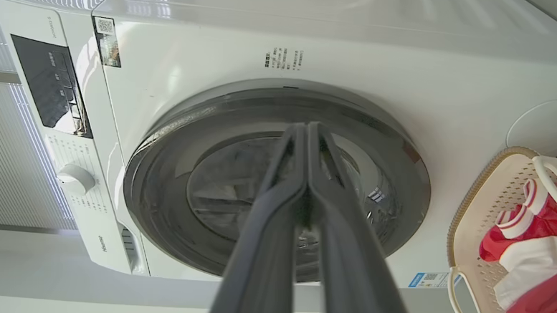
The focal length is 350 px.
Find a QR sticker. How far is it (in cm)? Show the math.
Location: (108, 41)
Edges: (103, 17), (110, 66)
Span in the image = sqrt((110 - 103)**2 + (66 - 17)**2) = 49 px
Actual span ~ 6.3 cm
Distance from the camera = focal length * actual span / span in the image = 350 * 6.3 / 49 = 45.0 cm
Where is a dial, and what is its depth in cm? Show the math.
Location: (74, 179)
Edges: (63, 166), (86, 192)
Span in the image = sqrt((86 - 63)**2 + (192 - 166)**2) = 35 px
Actual span ~ 5.6 cm
Distance from the camera = focal length * actual span / span in the image = 350 * 5.6 / 35 = 56.0 cm
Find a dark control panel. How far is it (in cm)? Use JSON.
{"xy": [52, 84], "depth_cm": 48.3}
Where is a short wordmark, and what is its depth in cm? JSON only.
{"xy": [105, 237], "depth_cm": 67.5}
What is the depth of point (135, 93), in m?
0.482
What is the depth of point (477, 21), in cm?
53.6
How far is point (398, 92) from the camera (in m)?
0.477
